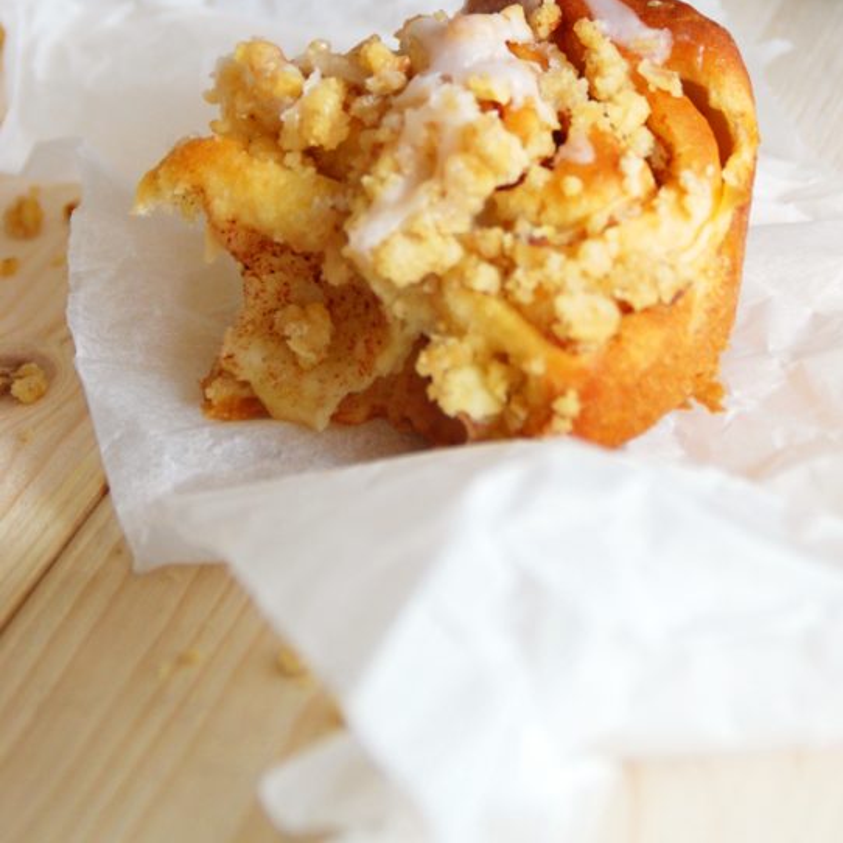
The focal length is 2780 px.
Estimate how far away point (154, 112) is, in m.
0.41
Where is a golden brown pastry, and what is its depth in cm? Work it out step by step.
Pixel: (481, 210)
Endpoints: (137, 206), (753, 154)
Size in the image = sqrt((753 - 137)^2 + (206 - 154)^2) = 618 px
Real size ≈ 8.0 cm
Depth = focal length * real size / size in the image = 2780 * 8.0 / 618 = 36.0 cm
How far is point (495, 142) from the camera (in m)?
0.35
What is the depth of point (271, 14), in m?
0.43
